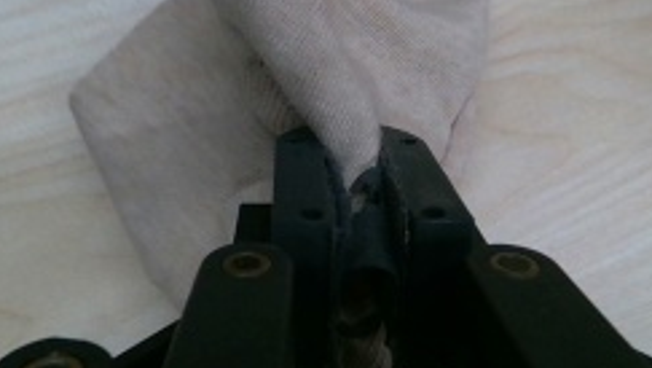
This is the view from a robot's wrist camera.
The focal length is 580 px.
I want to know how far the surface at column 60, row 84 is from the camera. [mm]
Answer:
Somewhere near 144 mm.
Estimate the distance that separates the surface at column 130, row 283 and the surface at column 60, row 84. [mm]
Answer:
approx 54 mm
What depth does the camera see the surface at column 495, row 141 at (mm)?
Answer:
About 158 mm from the camera.
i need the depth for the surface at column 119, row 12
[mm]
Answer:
It's about 146 mm away.
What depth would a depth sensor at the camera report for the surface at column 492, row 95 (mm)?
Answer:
Approximately 158 mm.
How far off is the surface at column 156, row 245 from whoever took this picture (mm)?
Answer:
Approximately 126 mm.
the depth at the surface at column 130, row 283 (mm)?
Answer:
Close to 147 mm.
